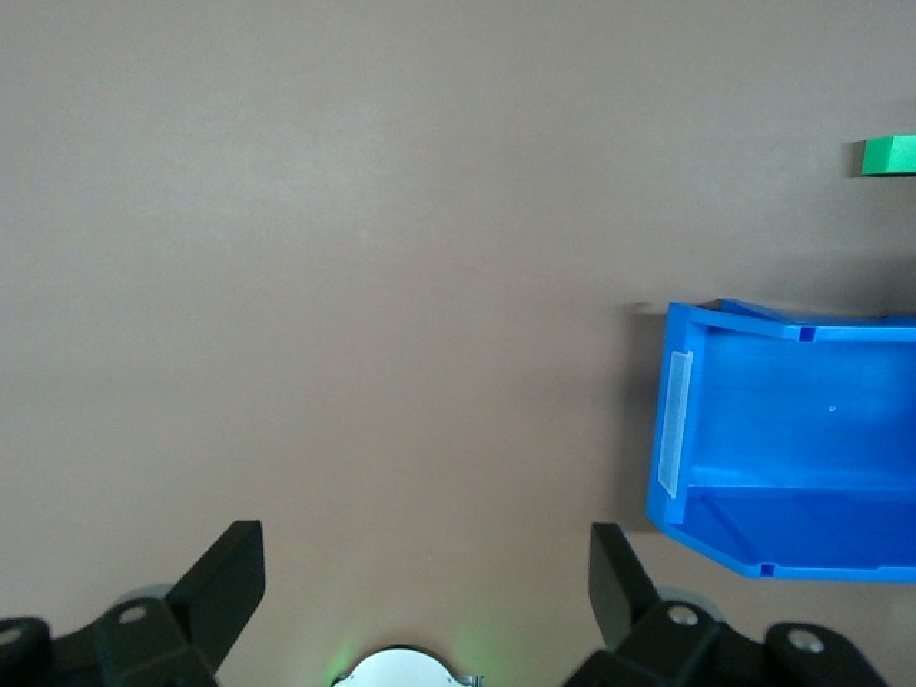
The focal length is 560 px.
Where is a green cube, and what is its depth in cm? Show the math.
Location: (888, 153)
Opposite edges: (888, 136), (888, 175)
Size in the image = 175 − 136 = 39 px
Actual size ≈ 3.6 cm
Distance from the camera = focal length × actual size / size in the image = 560 × 3.6 / 39 = 51.7 cm
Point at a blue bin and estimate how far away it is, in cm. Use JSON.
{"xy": [674, 428], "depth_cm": 56.7}
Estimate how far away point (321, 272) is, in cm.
60.6
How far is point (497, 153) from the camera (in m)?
0.57
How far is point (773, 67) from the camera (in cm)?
54.5
